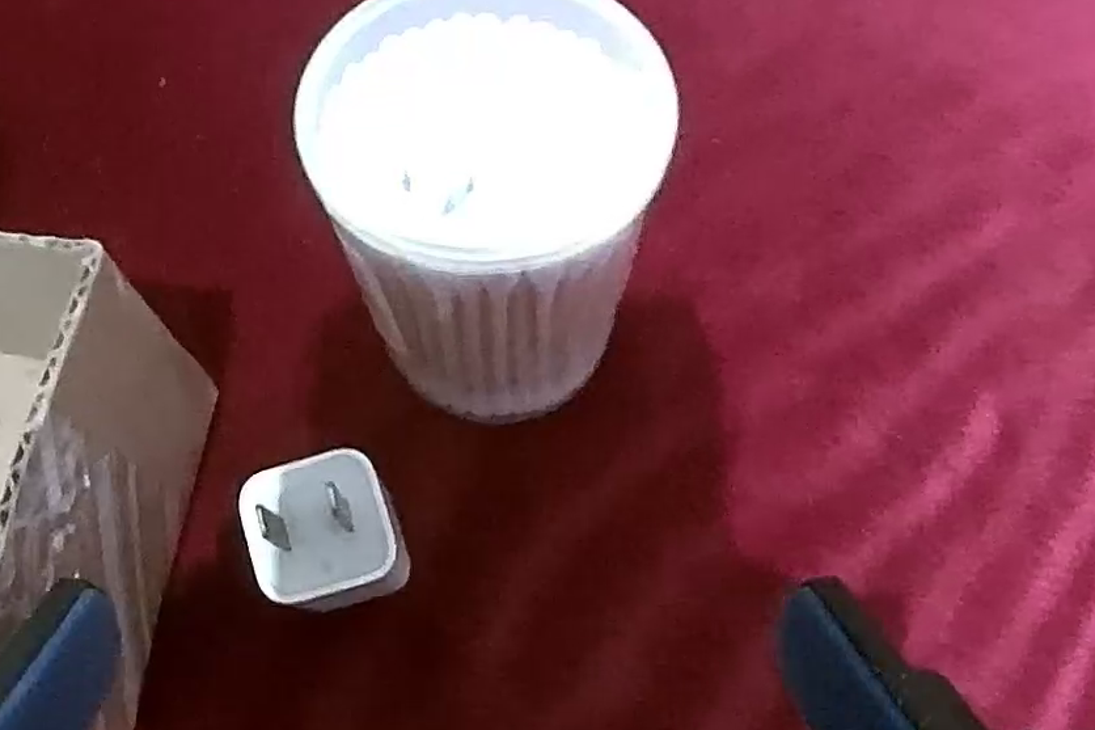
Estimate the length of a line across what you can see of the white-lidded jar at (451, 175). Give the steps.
Actual size ~ 5.7 cm
Edge pixels: (294, 122), (637, 238)
Size in the image = sqrt((637 - 294)**2 + (238 - 122)**2) = 362 px
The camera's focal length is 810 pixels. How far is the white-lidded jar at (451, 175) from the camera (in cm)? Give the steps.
Distance from the camera = focal length * actual size / size in the image = 810 * 5.7 / 362 = 12.8 cm
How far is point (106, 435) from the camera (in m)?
0.14
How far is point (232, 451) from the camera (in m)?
0.19
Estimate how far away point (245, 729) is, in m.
0.16
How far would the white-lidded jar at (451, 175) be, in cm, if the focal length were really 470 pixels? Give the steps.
Distance from the camera = focal length * actual size / size in the image = 470 * 5.7 / 362 = 7.4 cm
